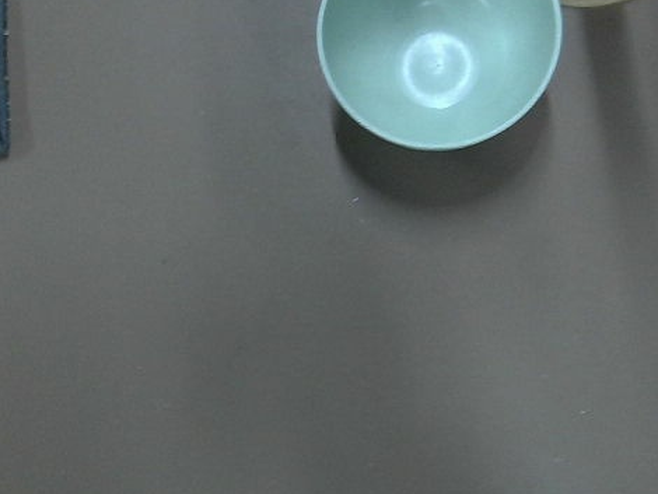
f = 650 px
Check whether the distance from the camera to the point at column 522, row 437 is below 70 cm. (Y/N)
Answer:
Y
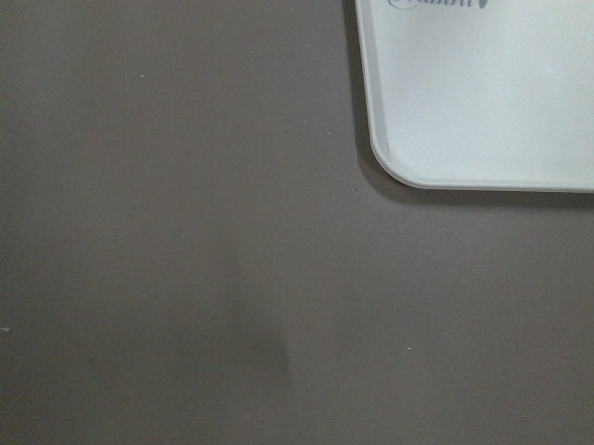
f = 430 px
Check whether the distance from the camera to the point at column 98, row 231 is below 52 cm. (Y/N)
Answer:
Y
